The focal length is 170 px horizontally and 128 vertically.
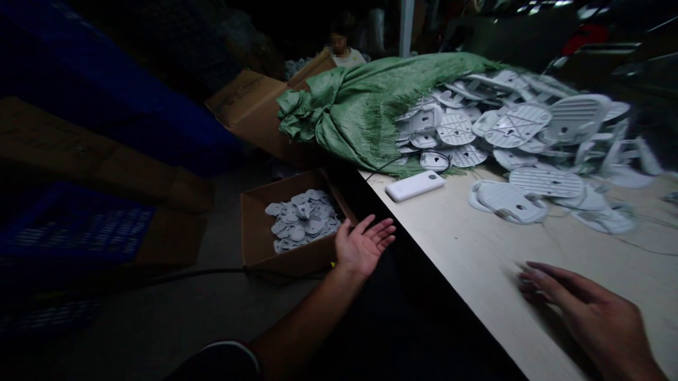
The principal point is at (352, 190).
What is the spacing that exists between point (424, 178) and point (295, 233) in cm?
95.6

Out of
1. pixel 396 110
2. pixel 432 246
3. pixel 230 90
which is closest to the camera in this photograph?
pixel 432 246

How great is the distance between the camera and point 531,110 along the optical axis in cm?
37.9

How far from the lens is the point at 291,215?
1163 mm

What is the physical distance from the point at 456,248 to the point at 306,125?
69.6 cm

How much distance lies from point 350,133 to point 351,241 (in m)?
0.39

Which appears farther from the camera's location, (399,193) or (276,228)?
(276,228)

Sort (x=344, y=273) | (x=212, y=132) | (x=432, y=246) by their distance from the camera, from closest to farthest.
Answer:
(x=344, y=273)
(x=432, y=246)
(x=212, y=132)

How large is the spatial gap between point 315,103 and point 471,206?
628 mm

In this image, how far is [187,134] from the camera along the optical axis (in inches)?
56.69

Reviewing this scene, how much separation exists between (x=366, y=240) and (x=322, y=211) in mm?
788

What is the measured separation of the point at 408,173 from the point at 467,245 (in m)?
0.27

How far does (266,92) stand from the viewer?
728mm

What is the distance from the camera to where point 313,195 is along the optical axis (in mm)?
1232

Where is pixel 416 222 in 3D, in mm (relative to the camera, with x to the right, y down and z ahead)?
(153, 101, 400)

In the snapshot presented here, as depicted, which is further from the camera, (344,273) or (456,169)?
(456,169)

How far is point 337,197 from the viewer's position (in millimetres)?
909

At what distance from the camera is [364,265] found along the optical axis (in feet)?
0.98

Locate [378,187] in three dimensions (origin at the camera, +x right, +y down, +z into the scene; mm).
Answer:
(75, -15, 490)

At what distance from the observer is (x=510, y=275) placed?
1.001 ft

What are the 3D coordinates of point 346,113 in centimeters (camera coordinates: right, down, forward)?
(-1.8, -30.1, 49.2)

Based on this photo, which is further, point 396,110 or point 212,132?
point 212,132

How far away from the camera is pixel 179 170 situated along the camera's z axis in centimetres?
137.1
